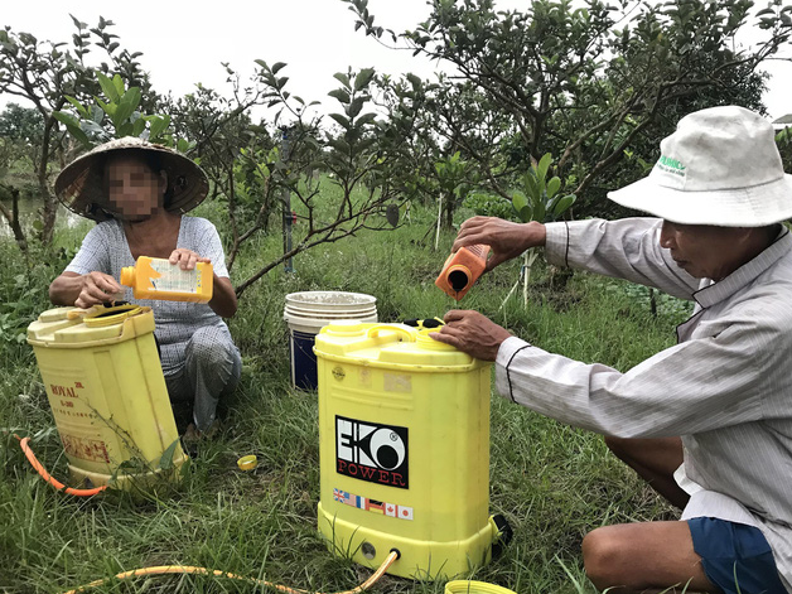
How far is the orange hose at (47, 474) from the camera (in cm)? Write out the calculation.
Edge pixels: (17, 438), (102, 491)
Real size ≈ 32.9 cm
Apparent size = √((102 - 17)² + (491 - 438)²) = 100 px
Focal length ≈ 630 px
Distance = focal length · real size / apparent size = 630 · 32.9 / 100 = 207.3 cm
